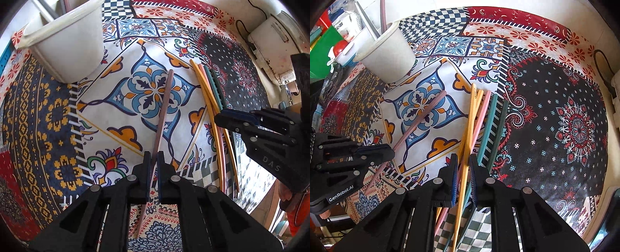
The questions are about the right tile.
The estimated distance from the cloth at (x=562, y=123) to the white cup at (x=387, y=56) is 273 mm.
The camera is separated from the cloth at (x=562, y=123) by 127 mm.
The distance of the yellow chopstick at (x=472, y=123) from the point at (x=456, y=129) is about 22 mm.
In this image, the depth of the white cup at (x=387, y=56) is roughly 130 mm.
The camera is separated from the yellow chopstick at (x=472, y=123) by 136 mm.
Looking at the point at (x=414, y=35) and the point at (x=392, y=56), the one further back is the point at (x=414, y=35).
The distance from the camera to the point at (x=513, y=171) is 123 mm.
